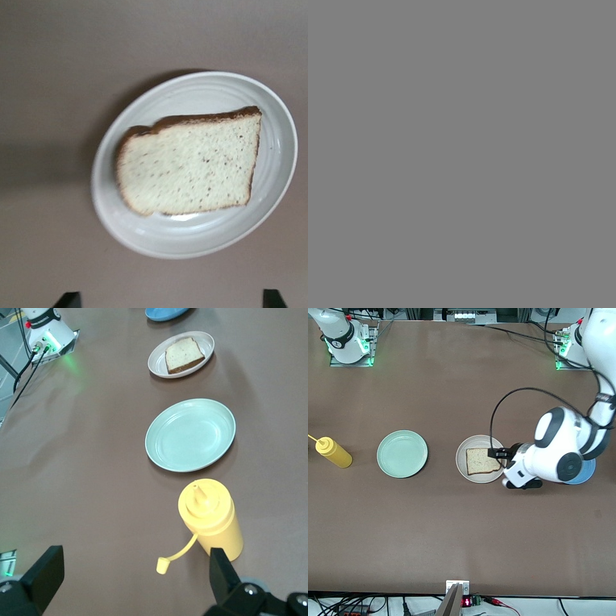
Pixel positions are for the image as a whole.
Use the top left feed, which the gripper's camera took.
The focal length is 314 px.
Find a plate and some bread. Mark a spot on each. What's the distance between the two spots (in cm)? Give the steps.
Plate: pixel (278, 143), depth: about 31.7 cm
Bread: pixel (189, 164), depth: about 29.5 cm
Gap across the image: about 9.2 cm
Depth gap = 31.7 - 29.5 = 2.2 cm
Straight-line distance = sqrt(gap across the image^2 + depth gap^2) = sqrt(9.2^2 + 2.2^2) = 9.5 cm
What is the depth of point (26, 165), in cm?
26.2
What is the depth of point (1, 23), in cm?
20.7
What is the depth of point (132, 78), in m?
0.253
